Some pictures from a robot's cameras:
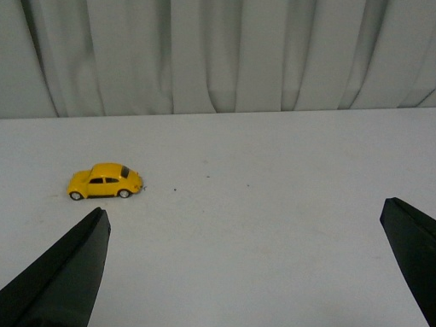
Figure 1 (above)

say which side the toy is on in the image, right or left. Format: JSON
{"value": "left"}
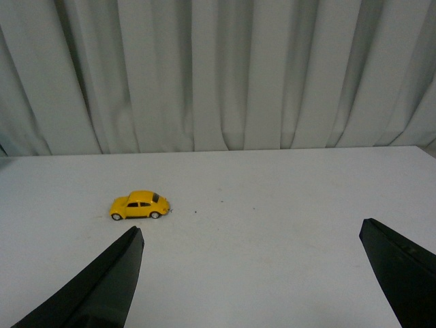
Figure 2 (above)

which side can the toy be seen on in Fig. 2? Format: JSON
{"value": "left"}
